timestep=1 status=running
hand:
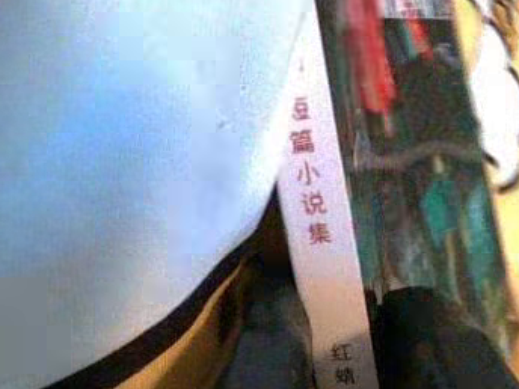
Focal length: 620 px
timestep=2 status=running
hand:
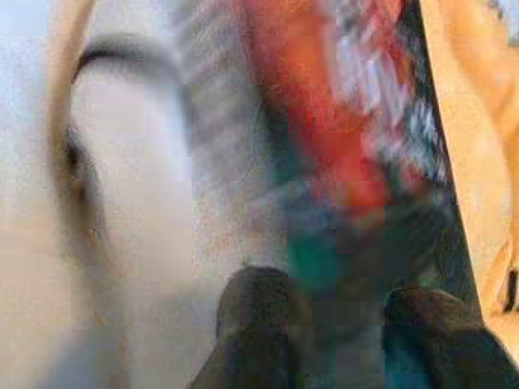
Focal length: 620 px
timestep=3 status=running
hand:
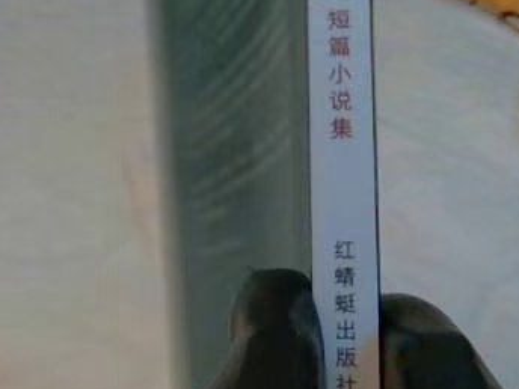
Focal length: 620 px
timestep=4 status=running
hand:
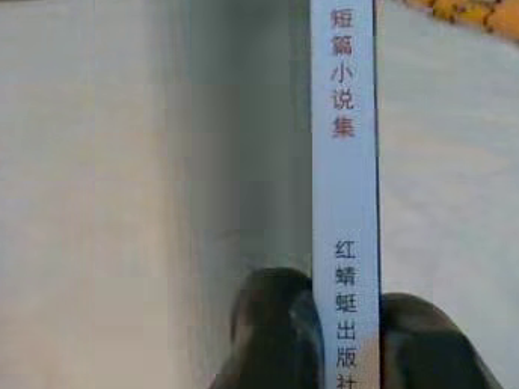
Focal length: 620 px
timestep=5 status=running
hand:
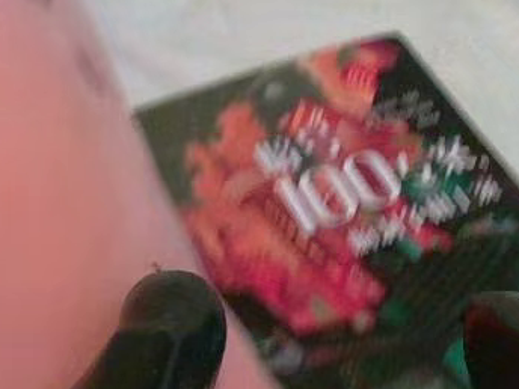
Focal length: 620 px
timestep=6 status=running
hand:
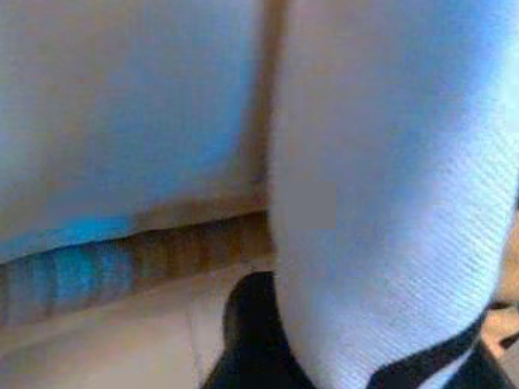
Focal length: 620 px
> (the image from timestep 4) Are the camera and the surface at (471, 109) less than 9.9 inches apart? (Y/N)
N.
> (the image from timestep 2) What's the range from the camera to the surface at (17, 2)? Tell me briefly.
Estimated at 5.4 inches.
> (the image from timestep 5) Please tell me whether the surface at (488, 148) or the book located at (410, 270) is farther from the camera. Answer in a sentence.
The more distant is the surface at (488, 148).
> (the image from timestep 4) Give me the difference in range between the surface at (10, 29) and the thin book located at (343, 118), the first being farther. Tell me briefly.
About 31.4 inches further away.
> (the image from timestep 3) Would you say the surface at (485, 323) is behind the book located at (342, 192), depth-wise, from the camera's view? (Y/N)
Y.
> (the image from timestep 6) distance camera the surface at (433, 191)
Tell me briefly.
Around 2.1 inches.
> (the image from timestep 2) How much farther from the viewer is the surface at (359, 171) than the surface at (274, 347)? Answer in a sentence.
Depth difference is 3.7 inches.
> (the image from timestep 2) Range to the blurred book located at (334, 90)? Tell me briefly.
6.8 inches or so.
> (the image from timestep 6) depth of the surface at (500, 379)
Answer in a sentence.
Its depth is about 2.6 inches.
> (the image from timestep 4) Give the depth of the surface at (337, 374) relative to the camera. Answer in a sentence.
It's about 3.3 inches away.
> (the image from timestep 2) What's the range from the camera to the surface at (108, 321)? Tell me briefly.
About 5.0 inches from the camera.
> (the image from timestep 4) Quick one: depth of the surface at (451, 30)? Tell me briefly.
Maybe 31.3 inches.
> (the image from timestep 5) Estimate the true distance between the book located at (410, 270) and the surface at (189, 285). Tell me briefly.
Approximately 5.1 inches.
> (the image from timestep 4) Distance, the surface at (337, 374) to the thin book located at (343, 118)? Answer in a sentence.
My estimate is 1.4 inches.
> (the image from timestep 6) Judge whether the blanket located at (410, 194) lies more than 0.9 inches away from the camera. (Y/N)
Y.
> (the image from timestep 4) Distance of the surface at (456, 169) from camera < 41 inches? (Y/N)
Y.
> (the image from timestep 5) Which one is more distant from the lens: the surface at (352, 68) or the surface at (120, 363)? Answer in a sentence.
That would be the surface at (352, 68).
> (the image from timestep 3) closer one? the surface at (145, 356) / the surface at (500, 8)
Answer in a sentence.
The nearer one is the surface at (145, 356).
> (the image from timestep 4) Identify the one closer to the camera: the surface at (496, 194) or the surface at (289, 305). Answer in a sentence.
The surface at (289, 305) is the nearer one.
